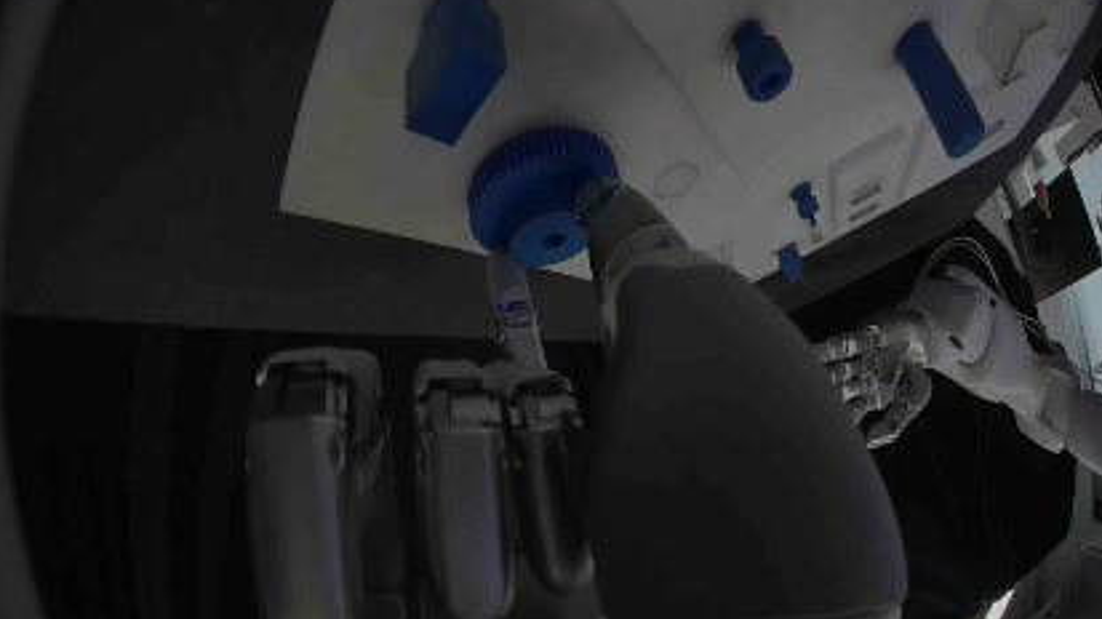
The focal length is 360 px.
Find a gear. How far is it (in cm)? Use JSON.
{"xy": [534, 196], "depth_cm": 12.1}
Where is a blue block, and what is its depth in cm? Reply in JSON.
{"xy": [454, 54], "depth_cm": 5.5}
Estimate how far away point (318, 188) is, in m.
0.099
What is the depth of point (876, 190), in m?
0.213
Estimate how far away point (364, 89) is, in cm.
7.8
